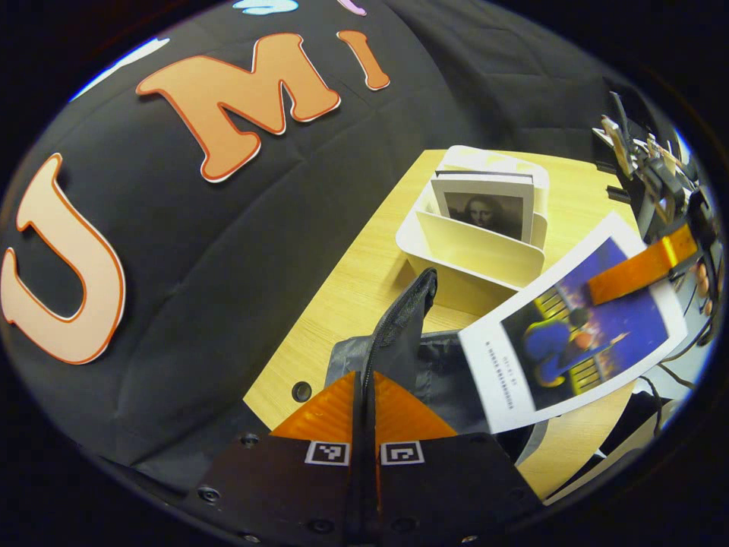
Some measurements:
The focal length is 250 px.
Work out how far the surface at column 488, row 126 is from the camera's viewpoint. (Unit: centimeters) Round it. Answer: The surface at column 488, row 126 sits about 90 centimeters away.
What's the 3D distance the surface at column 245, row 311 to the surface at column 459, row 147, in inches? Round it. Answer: About 26 inches.
